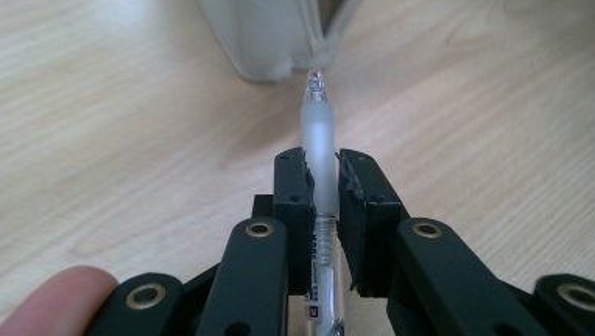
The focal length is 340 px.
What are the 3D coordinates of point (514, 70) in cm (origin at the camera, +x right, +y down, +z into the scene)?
(10.7, -4.8, 17.0)

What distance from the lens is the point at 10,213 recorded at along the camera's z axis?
11.5 centimetres

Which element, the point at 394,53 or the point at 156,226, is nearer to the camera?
the point at 156,226

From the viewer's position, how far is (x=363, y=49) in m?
0.17

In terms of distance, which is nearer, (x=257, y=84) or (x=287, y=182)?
(x=287, y=182)

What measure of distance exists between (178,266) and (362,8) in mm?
151

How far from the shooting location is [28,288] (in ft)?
0.35

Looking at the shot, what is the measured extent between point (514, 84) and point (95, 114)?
190 millimetres

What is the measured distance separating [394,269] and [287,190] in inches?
1.22

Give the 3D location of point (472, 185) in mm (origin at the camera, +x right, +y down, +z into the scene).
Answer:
(72, 7, 141)

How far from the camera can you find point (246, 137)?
5.42 inches

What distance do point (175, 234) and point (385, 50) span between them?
12.7cm

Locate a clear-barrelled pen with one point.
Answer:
(316, 150)

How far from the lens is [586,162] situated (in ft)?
0.50

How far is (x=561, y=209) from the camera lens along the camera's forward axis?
14.1 centimetres

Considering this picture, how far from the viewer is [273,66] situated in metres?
0.14

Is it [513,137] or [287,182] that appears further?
[513,137]

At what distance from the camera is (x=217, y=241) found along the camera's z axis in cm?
12.0
